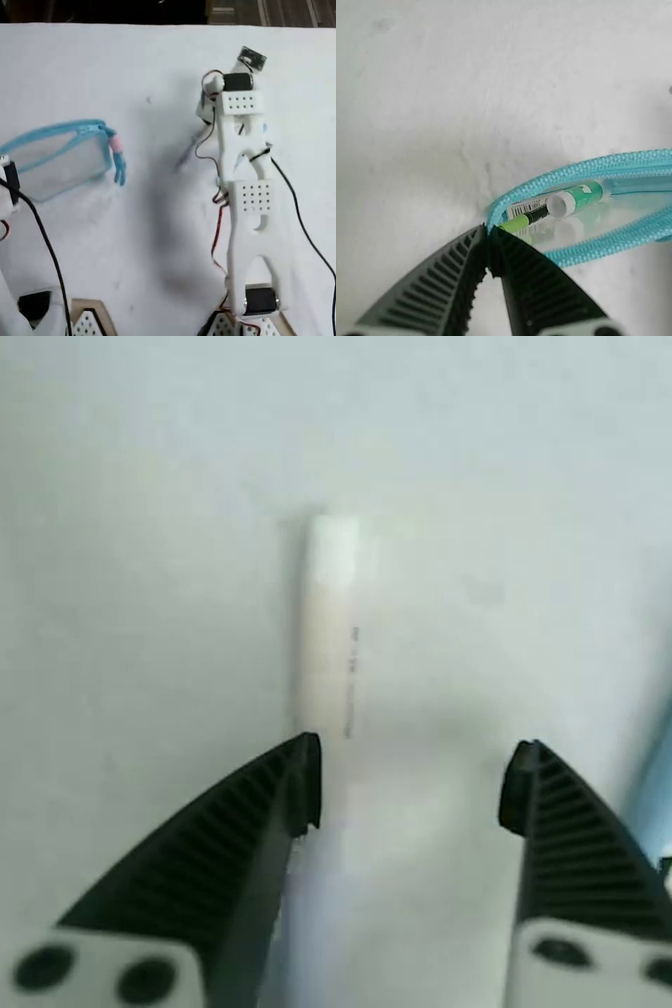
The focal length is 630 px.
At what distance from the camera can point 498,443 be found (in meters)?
0.14

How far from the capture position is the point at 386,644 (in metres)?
0.15

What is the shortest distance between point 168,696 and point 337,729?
0.04m

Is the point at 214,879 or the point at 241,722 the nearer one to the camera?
the point at 214,879

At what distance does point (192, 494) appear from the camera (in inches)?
5.97

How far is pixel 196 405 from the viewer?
146mm

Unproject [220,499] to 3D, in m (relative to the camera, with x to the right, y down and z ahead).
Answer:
(-0.027, -0.041, 0.151)

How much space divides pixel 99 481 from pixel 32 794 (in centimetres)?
8.8

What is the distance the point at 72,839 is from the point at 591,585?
0.15 m

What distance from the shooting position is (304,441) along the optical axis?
0.472 feet

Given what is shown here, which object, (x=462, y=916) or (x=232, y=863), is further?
(x=462, y=916)

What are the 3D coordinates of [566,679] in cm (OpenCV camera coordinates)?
(5.3, 0.2, 14.4)

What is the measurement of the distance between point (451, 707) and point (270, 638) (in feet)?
0.15

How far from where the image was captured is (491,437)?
0.14 meters

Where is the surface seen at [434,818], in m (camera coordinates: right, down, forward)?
(0.025, 0.037, 0.159)

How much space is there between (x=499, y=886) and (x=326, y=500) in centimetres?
10.5

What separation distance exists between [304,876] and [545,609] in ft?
0.31

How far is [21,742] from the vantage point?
17.7 cm

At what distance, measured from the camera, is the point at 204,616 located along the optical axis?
158 millimetres

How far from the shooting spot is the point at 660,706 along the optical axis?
14.2 centimetres
